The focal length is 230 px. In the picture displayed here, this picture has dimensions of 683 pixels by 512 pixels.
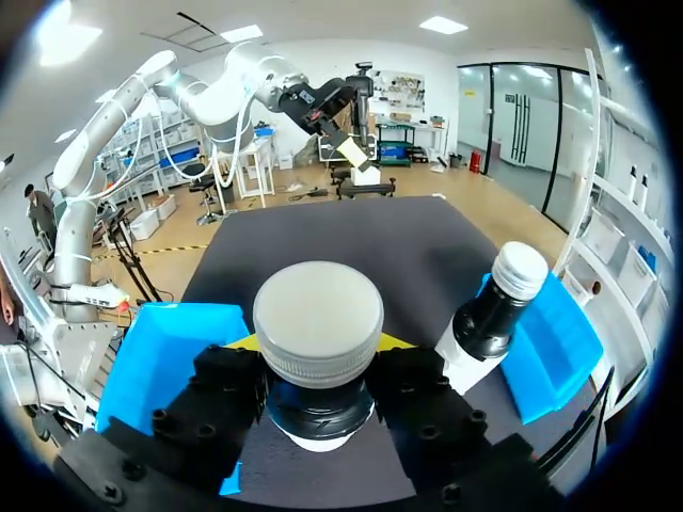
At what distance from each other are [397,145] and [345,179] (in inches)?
66.19

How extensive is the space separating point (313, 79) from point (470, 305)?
4309 mm

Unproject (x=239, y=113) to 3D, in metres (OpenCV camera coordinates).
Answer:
(-0.148, -0.226, 0.304)

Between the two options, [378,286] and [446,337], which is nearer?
[446,337]

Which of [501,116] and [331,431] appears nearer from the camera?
[331,431]

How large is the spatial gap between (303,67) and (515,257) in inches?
172.06

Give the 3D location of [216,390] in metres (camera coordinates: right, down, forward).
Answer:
(-0.044, 0.056, 0.068)

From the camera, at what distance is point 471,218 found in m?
2.082

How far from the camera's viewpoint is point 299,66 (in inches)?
117.54

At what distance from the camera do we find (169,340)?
0.861ft

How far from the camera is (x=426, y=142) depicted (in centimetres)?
388.7

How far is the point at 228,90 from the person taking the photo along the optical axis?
12.14 inches

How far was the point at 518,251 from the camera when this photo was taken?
108 millimetres

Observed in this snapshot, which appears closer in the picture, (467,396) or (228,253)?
(467,396)

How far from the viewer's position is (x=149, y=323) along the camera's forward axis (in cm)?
24.0

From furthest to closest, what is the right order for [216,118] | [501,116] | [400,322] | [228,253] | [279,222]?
[501,116] > [279,222] > [228,253] > [216,118] > [400,322]

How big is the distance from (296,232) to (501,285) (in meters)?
0.451

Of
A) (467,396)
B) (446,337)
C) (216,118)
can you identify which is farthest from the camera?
(216,118)

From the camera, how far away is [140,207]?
2.698 metres

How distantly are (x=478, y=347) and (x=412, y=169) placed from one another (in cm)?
381.6

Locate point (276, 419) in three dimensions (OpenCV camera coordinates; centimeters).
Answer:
(-2.9, 9.5, 9.7)

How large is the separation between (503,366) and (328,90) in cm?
48.0

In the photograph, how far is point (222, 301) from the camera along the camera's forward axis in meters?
0.345
